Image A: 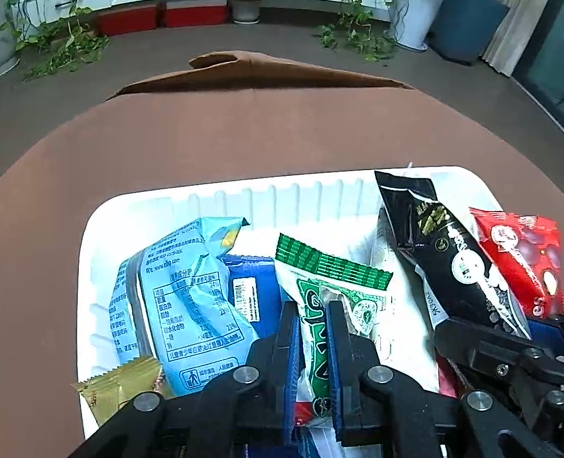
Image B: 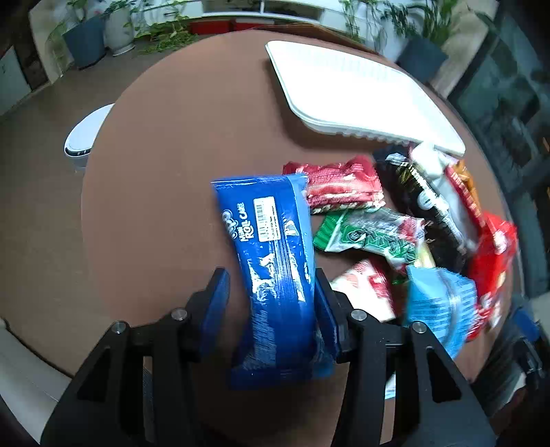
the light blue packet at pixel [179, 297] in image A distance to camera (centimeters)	11
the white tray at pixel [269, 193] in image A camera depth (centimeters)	17
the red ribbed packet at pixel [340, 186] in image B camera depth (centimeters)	16
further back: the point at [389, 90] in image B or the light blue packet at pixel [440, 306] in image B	point at [389, 90] in image B
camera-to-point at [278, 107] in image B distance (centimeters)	26
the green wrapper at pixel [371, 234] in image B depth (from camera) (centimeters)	15
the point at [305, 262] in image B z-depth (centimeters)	11
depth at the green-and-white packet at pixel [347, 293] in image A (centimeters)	13
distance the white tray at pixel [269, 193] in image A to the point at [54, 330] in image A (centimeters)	14
